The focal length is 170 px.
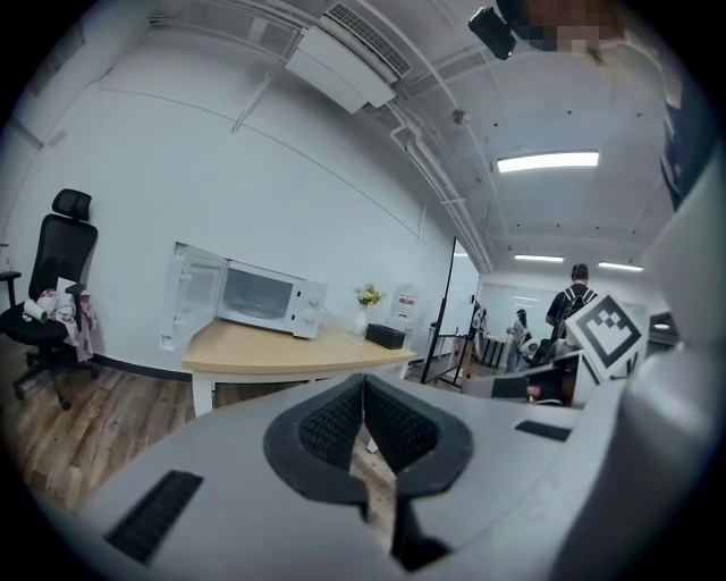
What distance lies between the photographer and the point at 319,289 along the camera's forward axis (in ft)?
2.350

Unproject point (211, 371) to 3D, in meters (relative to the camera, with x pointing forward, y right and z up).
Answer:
(0.320, -0.370, -0.200)

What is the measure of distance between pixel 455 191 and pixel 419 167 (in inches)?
26.73

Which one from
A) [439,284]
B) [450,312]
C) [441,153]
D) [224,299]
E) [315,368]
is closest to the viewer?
[315,368]

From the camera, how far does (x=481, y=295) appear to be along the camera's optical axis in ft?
15.509

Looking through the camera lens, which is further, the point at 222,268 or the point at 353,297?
the point at 353,297

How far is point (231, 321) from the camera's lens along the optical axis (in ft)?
2.087

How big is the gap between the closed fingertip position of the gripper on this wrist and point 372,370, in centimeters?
67.0

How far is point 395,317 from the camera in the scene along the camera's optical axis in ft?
7.617

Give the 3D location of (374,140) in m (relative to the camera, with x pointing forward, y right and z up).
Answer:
(1.880, 0.184, 2.051)

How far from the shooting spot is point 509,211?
3.113 meters

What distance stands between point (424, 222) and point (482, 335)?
219.2 centimetres

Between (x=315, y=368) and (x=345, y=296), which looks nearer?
(x=315, y=368)

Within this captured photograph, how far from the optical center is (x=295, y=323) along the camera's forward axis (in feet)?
2.284

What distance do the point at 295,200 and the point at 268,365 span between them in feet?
4.697

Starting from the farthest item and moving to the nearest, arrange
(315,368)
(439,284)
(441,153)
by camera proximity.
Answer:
1. (439,284)
2. (441,153)
3. (315,368)

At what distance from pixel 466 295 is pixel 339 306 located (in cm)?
147.9

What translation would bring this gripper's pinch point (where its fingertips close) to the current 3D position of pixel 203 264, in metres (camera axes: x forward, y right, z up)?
(0.268, -0.450, 0.126)

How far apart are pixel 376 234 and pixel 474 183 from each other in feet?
9.165

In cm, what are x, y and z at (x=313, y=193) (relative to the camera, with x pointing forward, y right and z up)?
(146.8, -45.2, 92.6)

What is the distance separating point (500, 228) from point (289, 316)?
545.5cm

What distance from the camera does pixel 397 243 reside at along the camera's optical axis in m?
2.338

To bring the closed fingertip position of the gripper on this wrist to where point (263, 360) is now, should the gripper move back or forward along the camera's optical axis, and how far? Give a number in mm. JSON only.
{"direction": "forward", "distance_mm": 317}

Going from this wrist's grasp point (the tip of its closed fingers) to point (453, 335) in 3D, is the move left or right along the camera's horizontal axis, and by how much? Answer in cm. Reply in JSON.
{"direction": "right", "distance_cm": 95.6}

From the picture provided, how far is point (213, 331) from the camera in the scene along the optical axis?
47.3 centimetres

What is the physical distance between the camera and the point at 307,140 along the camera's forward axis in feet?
4.353

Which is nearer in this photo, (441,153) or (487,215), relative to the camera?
(441,153)
